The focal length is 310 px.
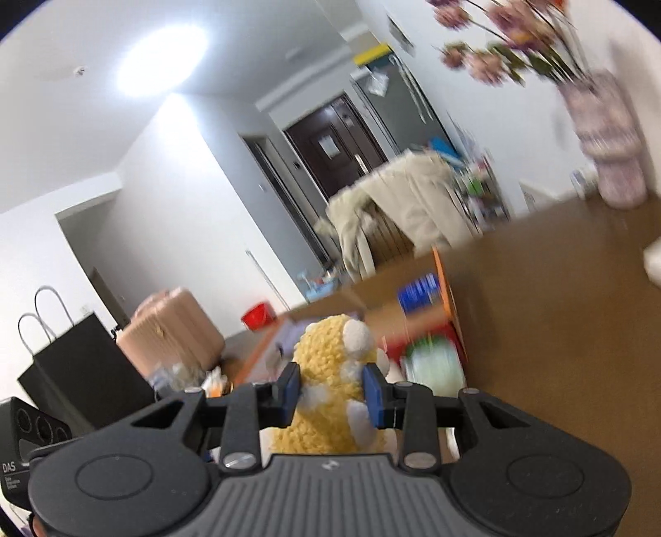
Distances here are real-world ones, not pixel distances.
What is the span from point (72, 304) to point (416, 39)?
3433 mm

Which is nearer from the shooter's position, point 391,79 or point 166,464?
point 166,464

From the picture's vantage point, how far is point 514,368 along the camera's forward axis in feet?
0.904

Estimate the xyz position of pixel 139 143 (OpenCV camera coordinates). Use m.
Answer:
(-2.196, -1.761, 2.646)

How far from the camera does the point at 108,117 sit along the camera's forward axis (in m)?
1.872

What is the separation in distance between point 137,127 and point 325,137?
2854mm

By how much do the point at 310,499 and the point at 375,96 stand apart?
315.2cm

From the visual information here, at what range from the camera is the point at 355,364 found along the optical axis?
147mm

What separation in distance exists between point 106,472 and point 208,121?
3573 mm

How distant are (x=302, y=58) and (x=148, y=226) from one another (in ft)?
9.733

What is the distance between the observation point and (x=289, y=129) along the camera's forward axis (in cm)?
438.8

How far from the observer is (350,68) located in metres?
3.676

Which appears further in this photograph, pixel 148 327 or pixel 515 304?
pixel 148 327

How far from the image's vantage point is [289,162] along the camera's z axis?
426.3cm

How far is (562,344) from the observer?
255 mm

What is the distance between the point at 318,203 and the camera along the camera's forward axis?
4.639 m

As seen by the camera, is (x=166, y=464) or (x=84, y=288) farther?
(x=84, y=288)

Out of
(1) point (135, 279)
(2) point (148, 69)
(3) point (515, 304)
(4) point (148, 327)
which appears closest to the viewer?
(3) point (515, 304)

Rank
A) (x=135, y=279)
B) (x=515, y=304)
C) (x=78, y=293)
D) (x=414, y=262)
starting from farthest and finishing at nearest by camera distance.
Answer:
(x=135, y=279)
(x=78, y=293)
(x=414, y=262)
(x=515, y=304)

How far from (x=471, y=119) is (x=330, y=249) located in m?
3.113

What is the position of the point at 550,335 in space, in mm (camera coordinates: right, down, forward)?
(240, 41, 276)

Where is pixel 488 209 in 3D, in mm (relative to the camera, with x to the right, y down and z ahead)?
(1055, -602, 1838)

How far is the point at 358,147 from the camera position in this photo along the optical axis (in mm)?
4345
